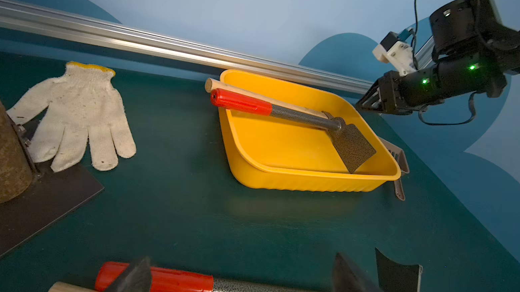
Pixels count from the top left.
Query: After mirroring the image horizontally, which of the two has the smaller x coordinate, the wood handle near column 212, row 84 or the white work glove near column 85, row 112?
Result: the wood handle
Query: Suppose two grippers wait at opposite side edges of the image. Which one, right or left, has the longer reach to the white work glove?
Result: right
